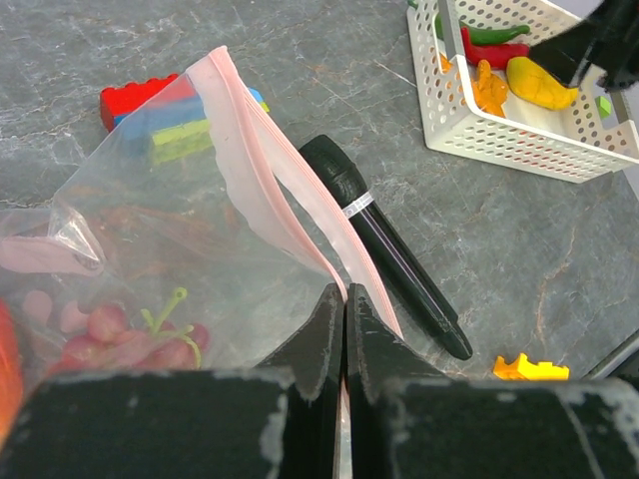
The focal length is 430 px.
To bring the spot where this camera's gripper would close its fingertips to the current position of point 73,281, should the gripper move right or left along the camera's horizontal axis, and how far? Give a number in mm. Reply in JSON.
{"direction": "left", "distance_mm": 165}

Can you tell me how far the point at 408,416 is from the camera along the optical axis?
1.23 inches

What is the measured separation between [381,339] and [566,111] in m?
0.636

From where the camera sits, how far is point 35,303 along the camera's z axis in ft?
0.893

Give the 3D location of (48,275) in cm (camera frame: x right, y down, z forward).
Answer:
(-16.8, 2.3, 28.1)

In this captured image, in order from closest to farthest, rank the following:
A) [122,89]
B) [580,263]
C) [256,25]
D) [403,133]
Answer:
[122,89] < [256,25] < [403,133] < [580,263]

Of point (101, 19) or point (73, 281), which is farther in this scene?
point (101, 19)

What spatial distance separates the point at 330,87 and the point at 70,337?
311 millimetres

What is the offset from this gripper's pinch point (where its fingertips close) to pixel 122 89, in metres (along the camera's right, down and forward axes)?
(-0.146, -0.124, 0.162)

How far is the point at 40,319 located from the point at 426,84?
15.64 inches

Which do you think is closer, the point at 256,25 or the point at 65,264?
the point at 65,264

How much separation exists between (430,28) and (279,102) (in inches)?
7.84

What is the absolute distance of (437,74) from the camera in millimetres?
431

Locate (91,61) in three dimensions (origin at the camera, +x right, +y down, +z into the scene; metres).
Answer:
(-0.172, -0.135, 0.340)

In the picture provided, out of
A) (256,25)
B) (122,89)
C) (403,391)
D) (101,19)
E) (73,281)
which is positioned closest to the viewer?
(403,391)

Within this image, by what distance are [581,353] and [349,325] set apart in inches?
18.72

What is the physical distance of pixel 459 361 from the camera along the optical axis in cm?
39.2

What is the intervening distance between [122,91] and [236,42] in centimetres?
13.4

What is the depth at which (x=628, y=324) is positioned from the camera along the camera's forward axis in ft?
1.705

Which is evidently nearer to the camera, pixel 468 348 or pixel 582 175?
pixel 468 348

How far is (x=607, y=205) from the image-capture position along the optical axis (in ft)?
1.912

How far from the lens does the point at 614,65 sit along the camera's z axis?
0.405 meters

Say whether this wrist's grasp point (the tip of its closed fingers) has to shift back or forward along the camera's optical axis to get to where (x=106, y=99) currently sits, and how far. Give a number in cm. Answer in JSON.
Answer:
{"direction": "forward", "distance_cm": 15.5}

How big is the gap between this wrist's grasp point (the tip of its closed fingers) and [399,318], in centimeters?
24.4

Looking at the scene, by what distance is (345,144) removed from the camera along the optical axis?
1.369ft

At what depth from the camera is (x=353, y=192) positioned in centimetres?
35.4

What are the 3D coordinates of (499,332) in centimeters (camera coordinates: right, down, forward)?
(18.3, 9.5, 42.4)
